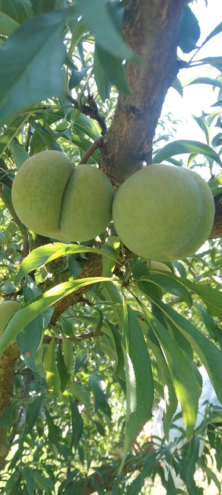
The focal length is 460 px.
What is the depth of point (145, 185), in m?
0.295
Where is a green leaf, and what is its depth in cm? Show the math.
Pixel: (136, 380)
Endpoints: (121, 468), (124, 301)
Apparent size = √((124 - 121)² + (468 - 301)²) = 167 px
Actual size ≈ 10.9 cm
Depth = focal length · actual size / apparent size = 460 · 10.9 / 167 = 30.0 cm
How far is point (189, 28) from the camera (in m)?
0.305
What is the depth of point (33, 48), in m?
0.190
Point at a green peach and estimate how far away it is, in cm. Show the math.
Pixel: (62, 198)
Endpoints: (15, 178), (111, 218)
Apparent size = √((111 - 15)² + (218 - 178)²) = 104 px
Actual size ≈ 7.3 cm
Depth = focal length · actual size / apparent size = 460 · 7.3 / 104 = 32.3 cm
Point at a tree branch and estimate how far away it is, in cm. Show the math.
Pixel: (90, 111)
Endpoints: (68, 93), (107, 128)
Apparent size = √((107 - 68)² + (128 - 93)²) = 52 px
Actual size ≈ 4.1 cm
Depth = focal length · actual size / apparent size = 460 · 4.1 / 52 = 36.3 cm
